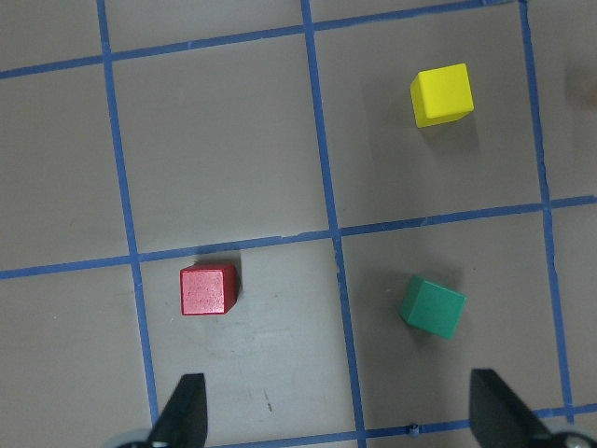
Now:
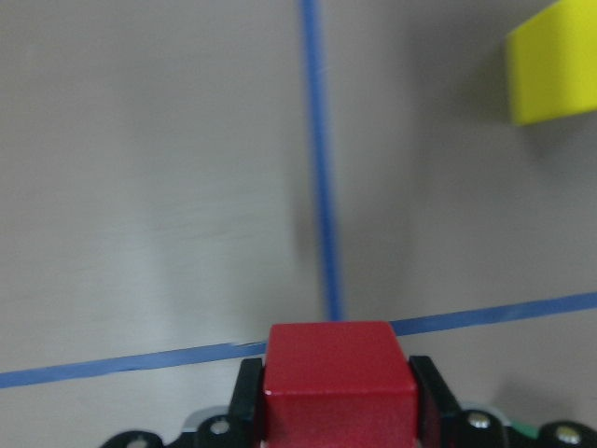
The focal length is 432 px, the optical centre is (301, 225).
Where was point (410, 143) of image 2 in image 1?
[371, 132]
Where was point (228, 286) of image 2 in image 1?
[277, 205]
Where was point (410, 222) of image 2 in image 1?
[371, 173]
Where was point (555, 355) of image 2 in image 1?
[449, 244]
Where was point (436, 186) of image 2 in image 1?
[384, 154]
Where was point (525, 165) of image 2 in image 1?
[429, 144]
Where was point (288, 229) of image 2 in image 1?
[309, 175]
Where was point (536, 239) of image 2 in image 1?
[436, 182]
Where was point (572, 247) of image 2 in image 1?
[455, 187]
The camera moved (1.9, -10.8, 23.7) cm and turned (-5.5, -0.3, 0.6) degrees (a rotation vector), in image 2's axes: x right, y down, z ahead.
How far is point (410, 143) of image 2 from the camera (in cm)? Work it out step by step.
Match in image 1: (371, 132)
Lens distortion: small
Without the rotation = (371, 132) rotated by (5.5, 0.3, -0.6) degrees = (374, 87)
Disparity in y = 87 − 143 = -56 px
Pixels from centre = 87 − 225 = -138 px
Depth = (focal length × move down − pixels from centre × move ahead) / disparity = (432 × (-10.8) − (-138) × 23.7) / (-56) = (-4665.6 − (-3270.6)) / (-56) = -1395 / (-56) = 24.9 cm
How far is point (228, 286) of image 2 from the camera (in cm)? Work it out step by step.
Match in image 1: (277, 205)
Lens distortion: small
Without the rotation = (277, 205) rotated by (5.5, 0.3, -0.6) degrees = (279, 163)
Disparity in y = 163 − 286 = -123 px
Pixels from centre = 163 − 225 = -62 px
Depth = (focal length × move down − pixels from centre × move ahead) / disparity = (432 × (-10.8) − (-62) × 23.7) / (-123) = (-4665.6 − (-1469.4)) / (-123) = -3196.2 / (-123) = 26.0 cm
